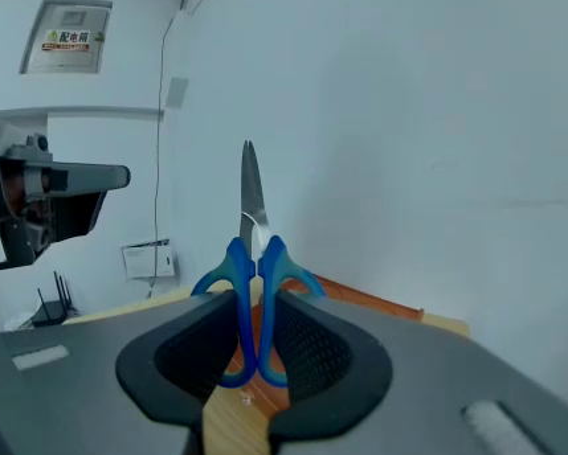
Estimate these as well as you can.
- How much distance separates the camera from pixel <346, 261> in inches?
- Around 19.5 inches
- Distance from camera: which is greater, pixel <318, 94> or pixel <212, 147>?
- Pixel <212, 147>
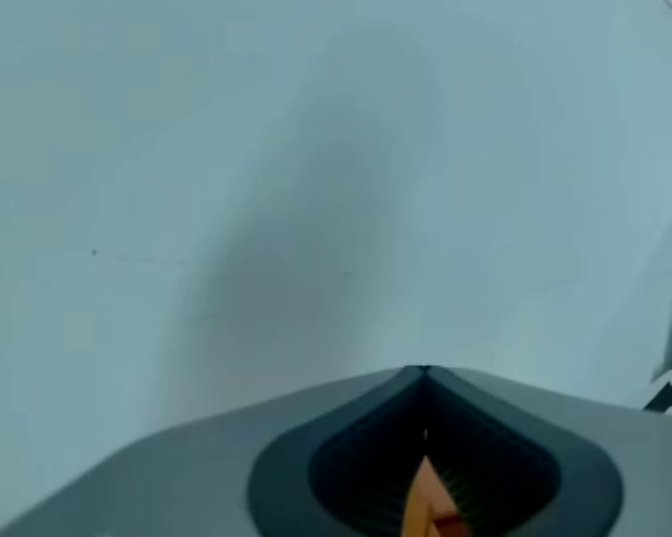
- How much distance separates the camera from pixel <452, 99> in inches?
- Around 16.9 inches
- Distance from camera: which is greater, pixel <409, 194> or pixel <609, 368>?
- Pixel <609, 368>
